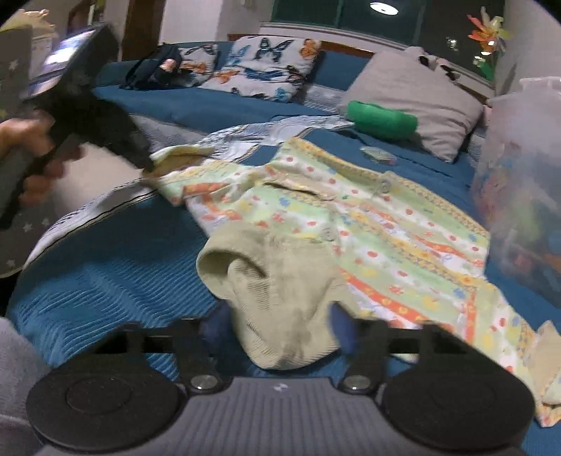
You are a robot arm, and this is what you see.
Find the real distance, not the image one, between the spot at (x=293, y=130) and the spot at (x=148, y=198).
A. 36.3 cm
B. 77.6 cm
A
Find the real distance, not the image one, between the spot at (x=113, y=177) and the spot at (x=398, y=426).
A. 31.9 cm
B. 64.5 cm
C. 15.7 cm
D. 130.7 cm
D
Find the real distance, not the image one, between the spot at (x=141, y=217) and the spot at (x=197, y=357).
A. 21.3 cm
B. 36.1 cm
A
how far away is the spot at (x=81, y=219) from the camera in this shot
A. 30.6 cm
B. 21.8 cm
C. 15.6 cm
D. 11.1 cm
B
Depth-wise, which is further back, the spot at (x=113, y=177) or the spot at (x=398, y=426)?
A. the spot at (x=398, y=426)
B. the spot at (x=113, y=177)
B
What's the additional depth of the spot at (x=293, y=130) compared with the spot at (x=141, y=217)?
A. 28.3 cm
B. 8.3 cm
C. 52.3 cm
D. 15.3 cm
A
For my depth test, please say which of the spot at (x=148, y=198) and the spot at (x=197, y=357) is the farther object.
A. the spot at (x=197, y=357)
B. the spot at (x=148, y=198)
B
